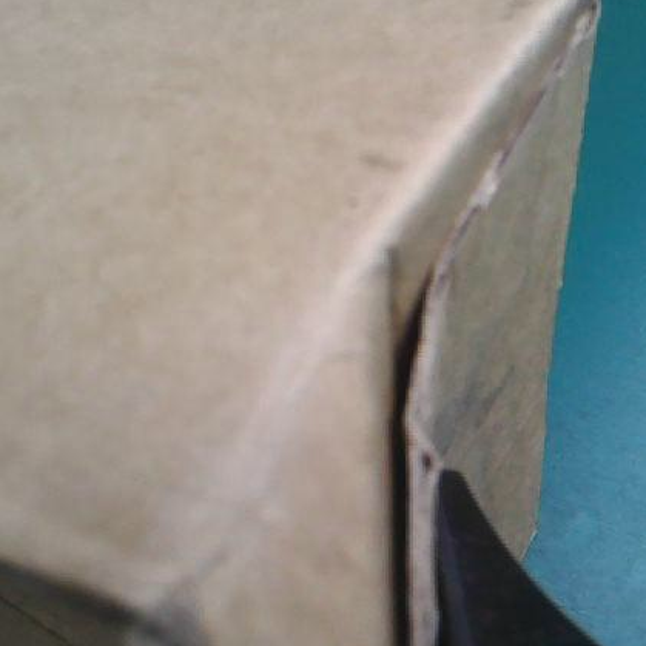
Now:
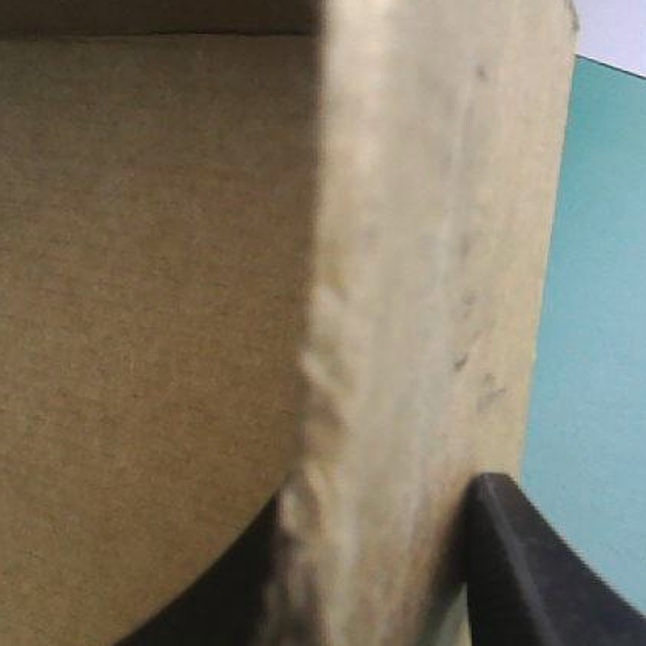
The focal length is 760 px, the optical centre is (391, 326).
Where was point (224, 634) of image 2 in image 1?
on the gripper
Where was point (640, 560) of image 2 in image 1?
out of view
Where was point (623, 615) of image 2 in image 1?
on the gripper
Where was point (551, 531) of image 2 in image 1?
on the gripper
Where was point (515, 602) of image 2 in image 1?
on the gripper
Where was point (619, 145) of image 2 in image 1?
out of view
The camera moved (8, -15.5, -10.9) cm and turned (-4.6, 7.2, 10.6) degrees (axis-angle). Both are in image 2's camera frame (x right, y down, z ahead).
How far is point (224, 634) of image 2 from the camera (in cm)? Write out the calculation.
In image 1: it moves with the camera, so can't triangulate
Estimated depth ≈ 7.4 cm
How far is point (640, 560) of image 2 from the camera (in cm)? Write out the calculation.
In image 1: out of view, so can't triangulate
Estimated depth ≈ 36.9 cm
